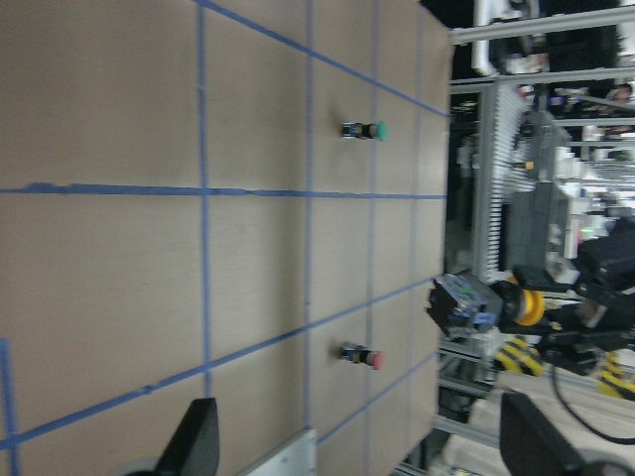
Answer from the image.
Measured from the camera, pixel (x=362, y=156) is 68.1 centimetres away.
In camera coordinates, pixel (x=83, y=277) has a depth of 43.1 centimetres.
The estimated depth of pixel (x=84, y=215) from the camera is 42.7 centimetres.
Along the camera's viewing axis, pixel (x=121, y=221) is 44.9 centimetres out.
Pixel (x=99, y=68) lies at roughly 42.3 centimetres from the camera.
